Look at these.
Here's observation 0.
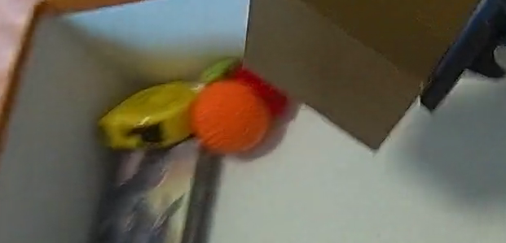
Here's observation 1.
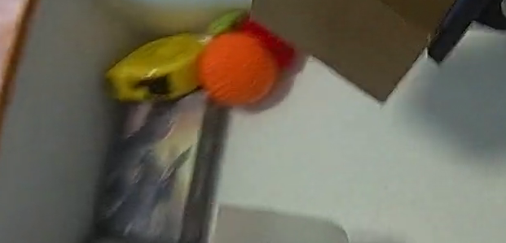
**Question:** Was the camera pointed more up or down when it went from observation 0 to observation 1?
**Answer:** down

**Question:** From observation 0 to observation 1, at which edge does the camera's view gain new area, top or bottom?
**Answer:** bottom

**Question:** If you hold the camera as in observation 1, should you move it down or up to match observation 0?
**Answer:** up

